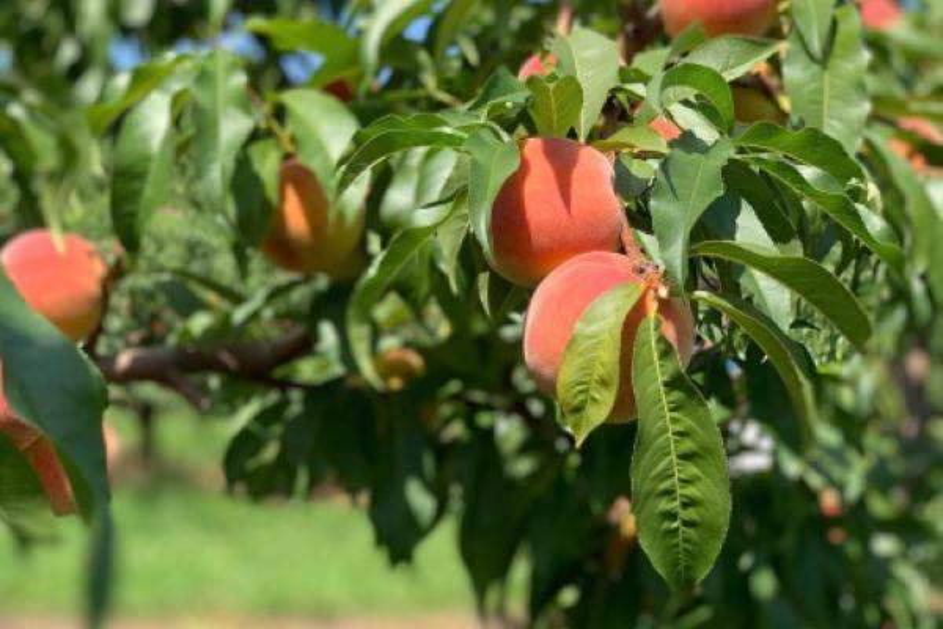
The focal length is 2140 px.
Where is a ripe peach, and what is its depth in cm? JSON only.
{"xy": [572, 304], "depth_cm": 87.6}
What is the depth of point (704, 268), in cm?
96.1
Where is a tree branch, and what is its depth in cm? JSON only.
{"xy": [205, 362], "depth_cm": 135.1}
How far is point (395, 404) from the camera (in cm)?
138.3
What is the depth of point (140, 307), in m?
1.457
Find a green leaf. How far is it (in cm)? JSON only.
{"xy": [676, 466], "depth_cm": 86.2}
